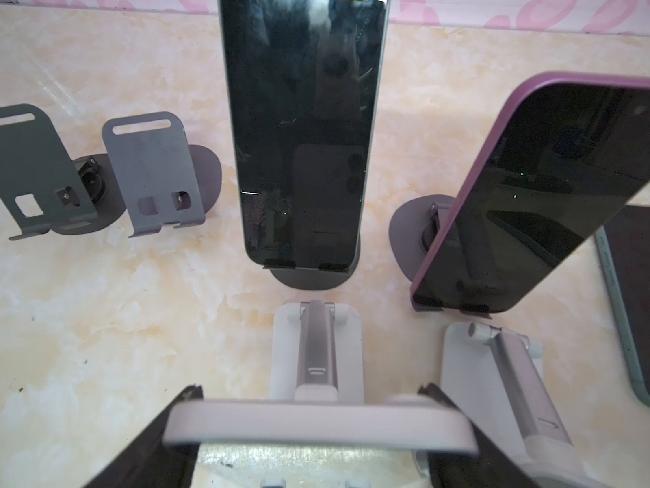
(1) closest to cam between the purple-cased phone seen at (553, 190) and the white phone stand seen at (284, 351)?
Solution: purple-cased phone
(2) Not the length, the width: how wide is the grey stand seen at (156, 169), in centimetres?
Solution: 8.9
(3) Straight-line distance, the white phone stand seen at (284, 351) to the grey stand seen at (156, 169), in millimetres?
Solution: 165
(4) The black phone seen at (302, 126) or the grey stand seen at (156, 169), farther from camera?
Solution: grey stand
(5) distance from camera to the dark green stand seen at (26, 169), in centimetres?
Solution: 20.1
